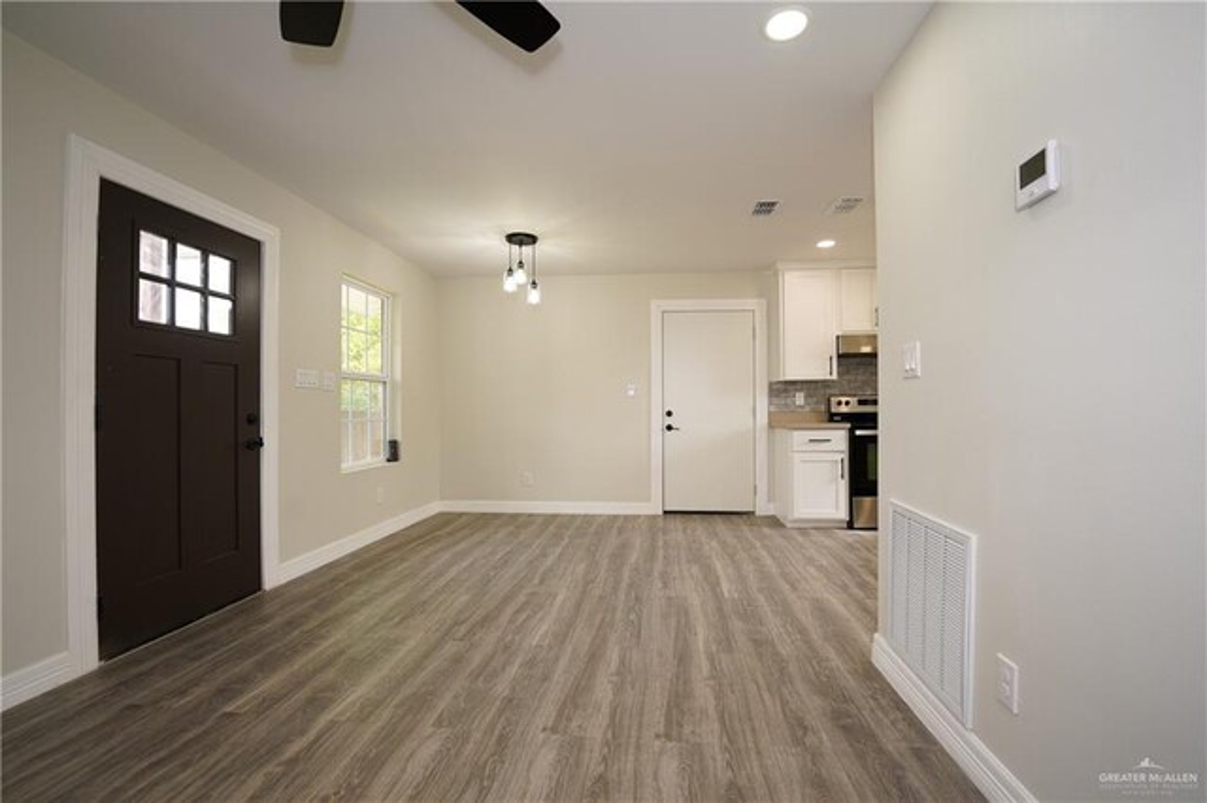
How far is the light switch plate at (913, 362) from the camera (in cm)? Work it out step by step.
Opposite edges: (912, 340), (912, 379)
Real size ≈ 13.7 cm
Size in pixels = 379 − 340 = 39 px
Focal length ≈ 520 px
Depth = focal length × real size / size in pixels = 520 × 13.7 / 39 = 182.7 cm
